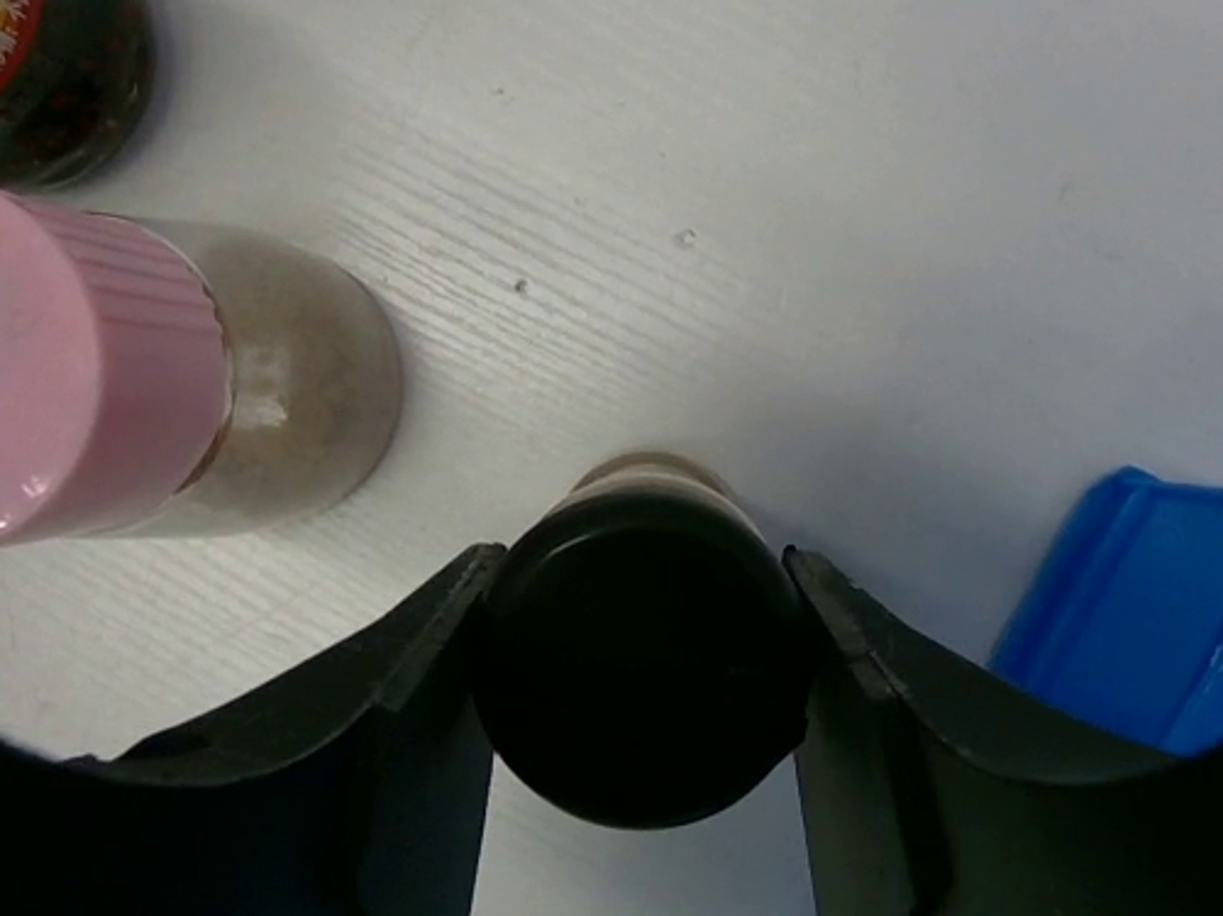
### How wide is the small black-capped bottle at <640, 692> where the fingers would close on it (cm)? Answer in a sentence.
The width of the small black-capped bottle at <640, 692> is 4.1 centimetres.

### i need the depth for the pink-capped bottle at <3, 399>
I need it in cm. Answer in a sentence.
From where the picture was taken, the pink-capped bottle at <3, 399> is about 11.2 centimetres away.

